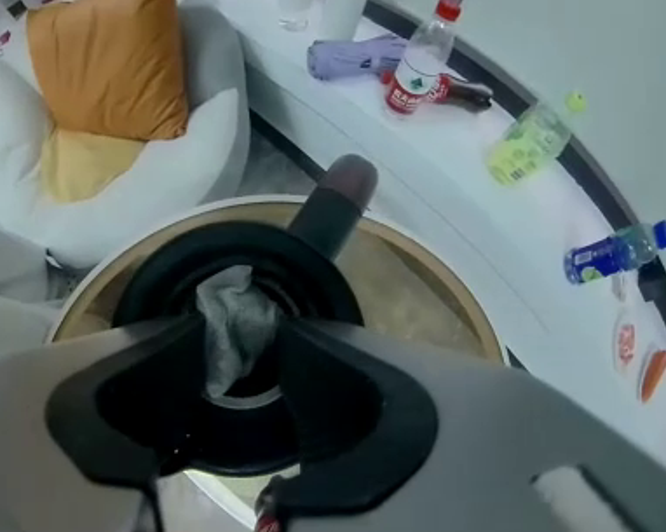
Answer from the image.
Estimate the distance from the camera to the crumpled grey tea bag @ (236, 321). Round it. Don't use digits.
Ten centimetres
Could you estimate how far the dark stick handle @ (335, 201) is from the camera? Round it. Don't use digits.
Twelve centimetres
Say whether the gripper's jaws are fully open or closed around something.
Closed around something
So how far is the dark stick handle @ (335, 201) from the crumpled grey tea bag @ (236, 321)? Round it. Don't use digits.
Seven centimetres
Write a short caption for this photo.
Robot gripper holding crumpled tissue above a black pan
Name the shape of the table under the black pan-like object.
Round
